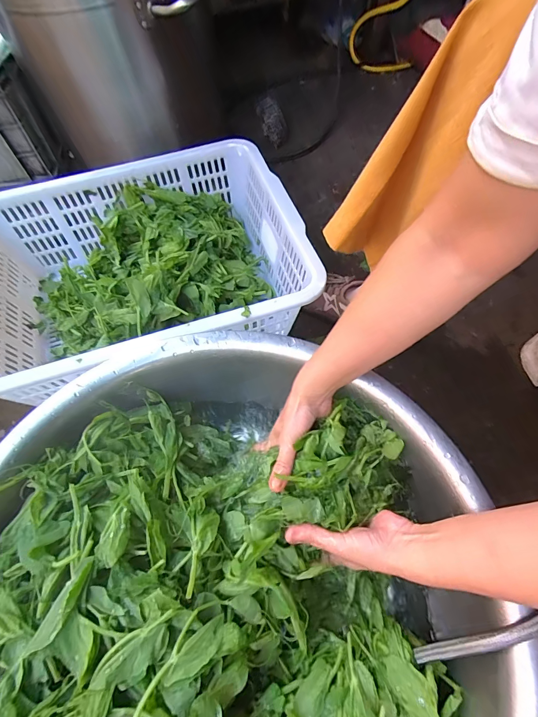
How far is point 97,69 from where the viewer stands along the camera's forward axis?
2.099 feet

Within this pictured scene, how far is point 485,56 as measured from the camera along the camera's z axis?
0.28m

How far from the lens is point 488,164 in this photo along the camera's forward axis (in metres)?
0.22

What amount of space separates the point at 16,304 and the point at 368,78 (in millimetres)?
1161

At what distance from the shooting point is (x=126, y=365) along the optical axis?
43.1 centimetres

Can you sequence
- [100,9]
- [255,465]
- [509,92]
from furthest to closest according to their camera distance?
[100,9] > [255,465] > [509,92]

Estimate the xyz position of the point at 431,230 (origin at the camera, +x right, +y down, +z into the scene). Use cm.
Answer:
(12.9, -10.2, 28.0)

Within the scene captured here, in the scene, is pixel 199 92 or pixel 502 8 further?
pixel 199 92

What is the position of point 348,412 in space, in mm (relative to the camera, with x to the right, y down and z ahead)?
(98, 67, 436)

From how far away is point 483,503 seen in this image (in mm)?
344

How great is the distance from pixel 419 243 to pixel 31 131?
0.88 m

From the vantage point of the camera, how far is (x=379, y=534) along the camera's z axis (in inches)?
13.40

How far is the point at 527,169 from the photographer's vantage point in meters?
0.20

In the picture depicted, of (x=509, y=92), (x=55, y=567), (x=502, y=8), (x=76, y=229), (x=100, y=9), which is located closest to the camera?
(x=509, y=92)

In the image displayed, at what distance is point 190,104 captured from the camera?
0.86m

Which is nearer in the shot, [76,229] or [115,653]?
[115,653]

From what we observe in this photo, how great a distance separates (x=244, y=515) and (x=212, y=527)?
37mm

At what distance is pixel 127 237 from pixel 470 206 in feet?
1.83

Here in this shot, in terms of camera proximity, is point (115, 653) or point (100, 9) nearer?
point (115, 653)

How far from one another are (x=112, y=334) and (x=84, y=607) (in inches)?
15.09

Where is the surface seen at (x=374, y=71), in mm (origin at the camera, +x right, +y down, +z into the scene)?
(329, -894, 1096)

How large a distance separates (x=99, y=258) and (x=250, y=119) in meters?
0.78

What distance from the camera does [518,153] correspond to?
0.20 m
